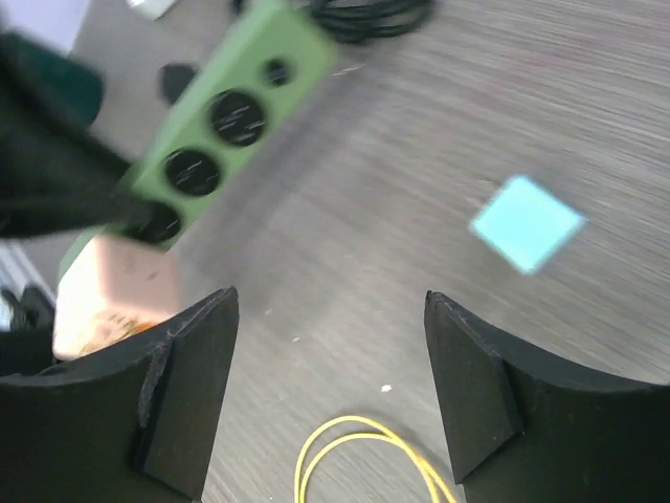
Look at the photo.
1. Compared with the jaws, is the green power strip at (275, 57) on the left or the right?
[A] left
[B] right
A
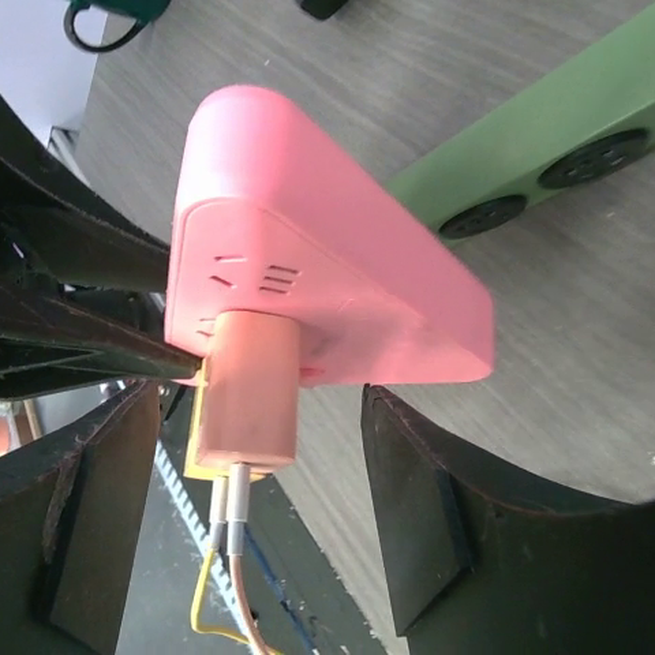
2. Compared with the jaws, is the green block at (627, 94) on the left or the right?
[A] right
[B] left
A
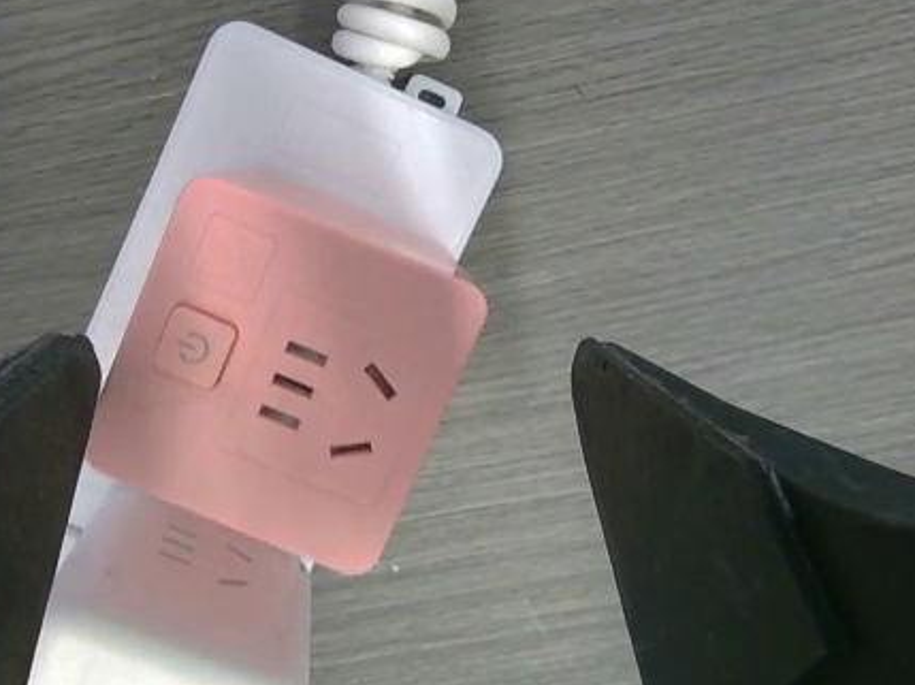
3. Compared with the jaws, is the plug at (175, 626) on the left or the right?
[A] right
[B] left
B
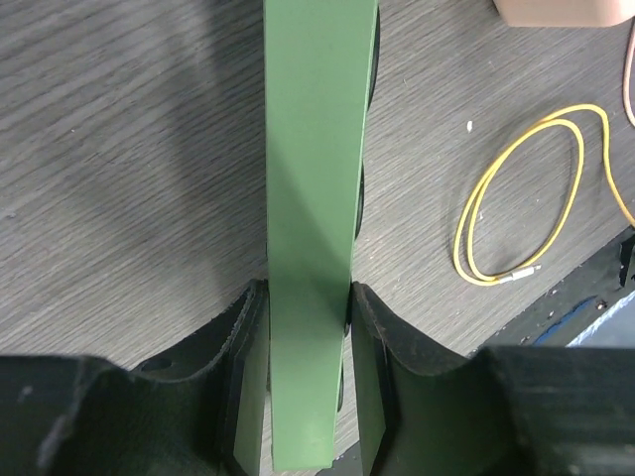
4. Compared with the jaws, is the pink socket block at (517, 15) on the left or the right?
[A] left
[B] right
B
